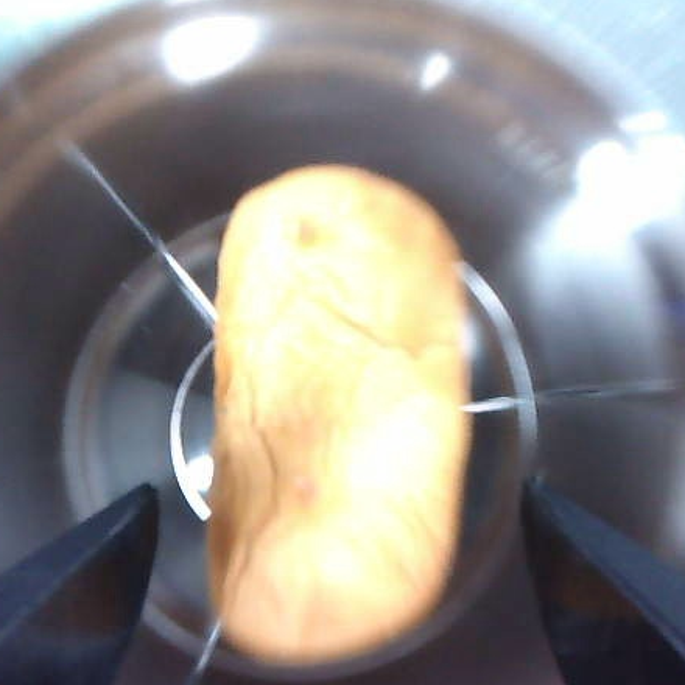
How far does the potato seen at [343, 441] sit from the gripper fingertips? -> About 12 millimeters straight-line.
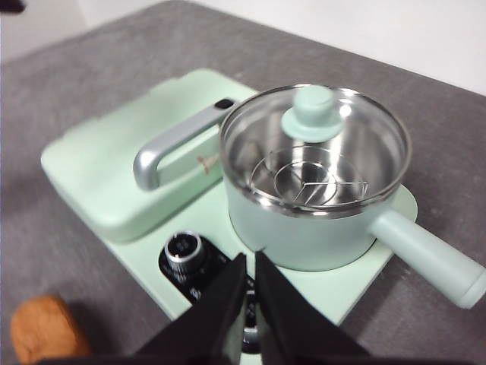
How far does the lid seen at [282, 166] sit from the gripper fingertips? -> About 233 millimeters straight-line.
